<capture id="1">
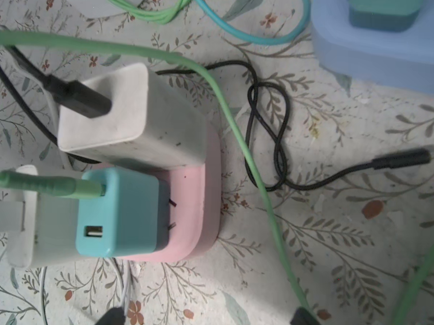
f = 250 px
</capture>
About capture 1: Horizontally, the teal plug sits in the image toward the left.
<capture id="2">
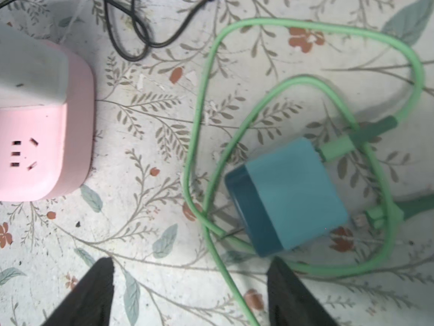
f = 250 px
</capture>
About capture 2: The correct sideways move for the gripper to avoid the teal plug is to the left.
